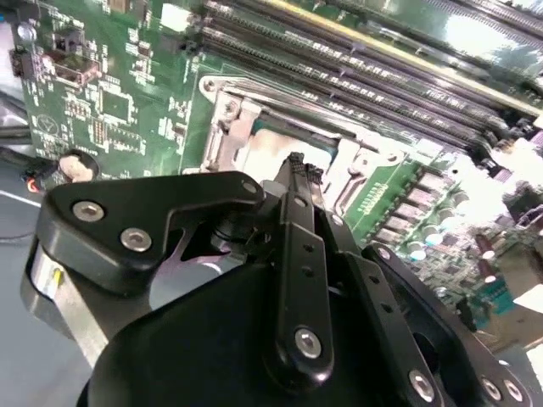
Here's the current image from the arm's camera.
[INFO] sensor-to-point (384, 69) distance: 13.8 cm
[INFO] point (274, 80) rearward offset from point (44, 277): 7.4 cm
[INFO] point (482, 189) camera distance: 16.8 cm
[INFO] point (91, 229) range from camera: 6.9 cm
